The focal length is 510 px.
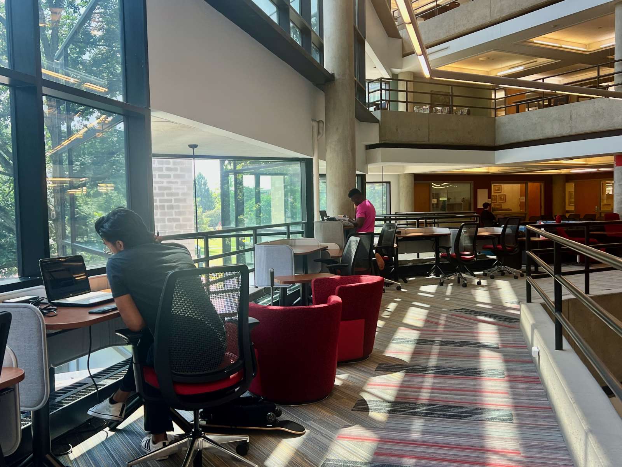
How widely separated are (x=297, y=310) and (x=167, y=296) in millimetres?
1187

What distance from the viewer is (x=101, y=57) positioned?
4.25 meters

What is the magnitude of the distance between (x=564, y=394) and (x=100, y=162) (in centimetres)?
384

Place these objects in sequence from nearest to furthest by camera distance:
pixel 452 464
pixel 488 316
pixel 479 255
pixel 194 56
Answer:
pixel 452 464 → pixel 194 56 → pixel 488 316 → pixel 479 255

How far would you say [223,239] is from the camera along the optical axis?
859cm

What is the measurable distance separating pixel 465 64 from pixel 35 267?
56.6 feet

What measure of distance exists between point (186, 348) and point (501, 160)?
13.8m

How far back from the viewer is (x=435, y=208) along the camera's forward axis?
21094mm

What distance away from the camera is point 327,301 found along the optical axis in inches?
173

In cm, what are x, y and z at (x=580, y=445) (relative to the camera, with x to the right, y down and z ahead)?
(128, 100, 242)

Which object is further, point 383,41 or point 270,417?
point 383,41

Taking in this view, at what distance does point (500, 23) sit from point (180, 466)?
1452 centimetres

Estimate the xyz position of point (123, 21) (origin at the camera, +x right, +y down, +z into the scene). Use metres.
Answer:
(-1.62, -1.82, 4.40)

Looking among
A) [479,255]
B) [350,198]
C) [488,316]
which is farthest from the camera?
[479,255]

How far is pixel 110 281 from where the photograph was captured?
2543 mm

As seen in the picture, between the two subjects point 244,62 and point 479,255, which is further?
point 479,255

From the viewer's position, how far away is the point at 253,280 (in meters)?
6.60

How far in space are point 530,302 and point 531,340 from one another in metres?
0.93

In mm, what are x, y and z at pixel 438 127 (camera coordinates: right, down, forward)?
(3497, -2901, 13961)

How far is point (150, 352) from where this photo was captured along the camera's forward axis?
2543 mm

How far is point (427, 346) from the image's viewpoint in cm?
489

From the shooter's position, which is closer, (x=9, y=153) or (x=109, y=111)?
(x=9, y=153)

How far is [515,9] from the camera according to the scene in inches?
531
